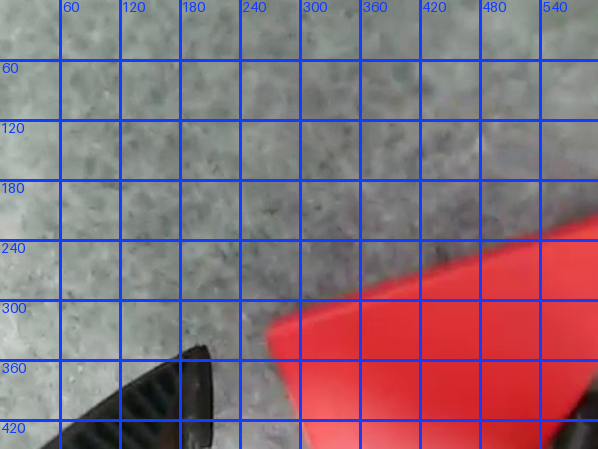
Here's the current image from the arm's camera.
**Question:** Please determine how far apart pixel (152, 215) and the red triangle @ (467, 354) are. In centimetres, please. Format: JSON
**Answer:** {"result_cm": 5.8}

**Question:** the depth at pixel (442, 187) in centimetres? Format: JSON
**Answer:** {"result_cm": 11.1}

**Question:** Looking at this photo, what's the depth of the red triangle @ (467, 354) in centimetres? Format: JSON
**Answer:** {"result_cm": 10.8}

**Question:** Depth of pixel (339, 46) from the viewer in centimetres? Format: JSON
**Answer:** {"result_cm": 10.8}

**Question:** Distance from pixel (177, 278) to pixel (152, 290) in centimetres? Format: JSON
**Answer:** {"result_cm": 0.5}

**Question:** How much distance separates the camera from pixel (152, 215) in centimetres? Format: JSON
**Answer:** {"result_cm": 11.7}

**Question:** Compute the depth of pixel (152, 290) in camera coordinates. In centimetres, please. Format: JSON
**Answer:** {"result_cm": 11.9}

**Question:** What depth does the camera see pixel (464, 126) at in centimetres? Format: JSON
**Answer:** {"result_cm": 10.8}

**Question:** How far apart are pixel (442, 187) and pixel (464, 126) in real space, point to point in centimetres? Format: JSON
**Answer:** {"result_cm": 1.0}

